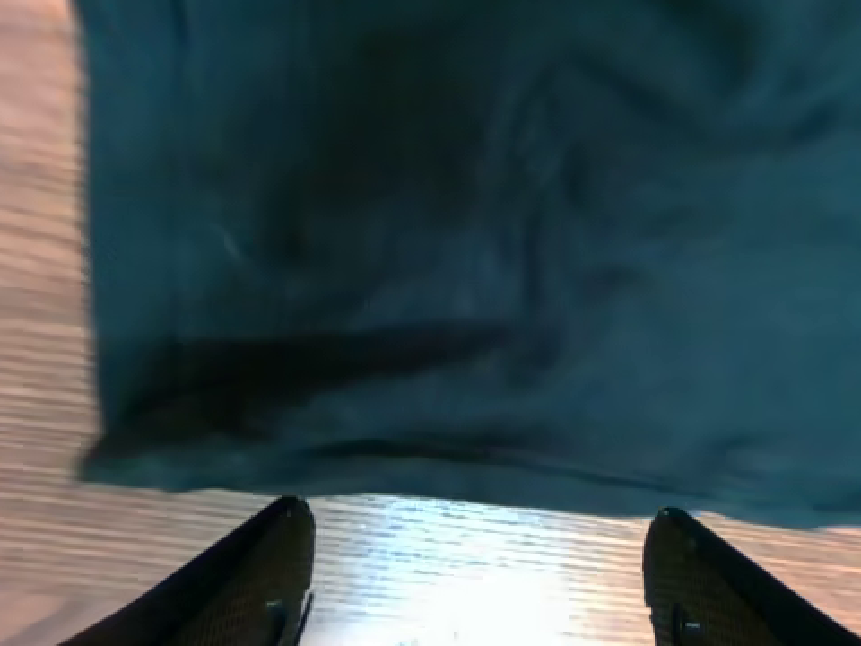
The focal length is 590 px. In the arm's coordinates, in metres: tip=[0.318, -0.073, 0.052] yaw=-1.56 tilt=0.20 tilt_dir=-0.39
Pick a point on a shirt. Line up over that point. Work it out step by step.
Shirt: pixel (589, 234)
Going straight down, the gripper lands at: (463, 390)
Error right in the picture ~ 0.031 m
Error up in the picture ~ 0.041 m
Picture right, in the arm's axes = (cos(yaw), sin(yaw)) = (cos(-1.56), sin(-1.56)) = (0.011, -1.000)
Picture up, in the arm's axes = (-sin(yaw), cos(yaw)) = (1.000, 0.011)
Move = error right * picture right + error up * picture up = 0.031 * (0.011, -1.000) + 0.041 * (1.000, 0.011) = (0.041, -0.031) m
Target = tip + move = (0.318, -0.073) + (0.041, -0.031) = (0.359, -0.104) m
Length of the move = sqrt(0.041**2 + (-0.031)**2) = 0.051 m
Lined up before the move (within 0.02 m)? 0.051 >= 0.02, so no
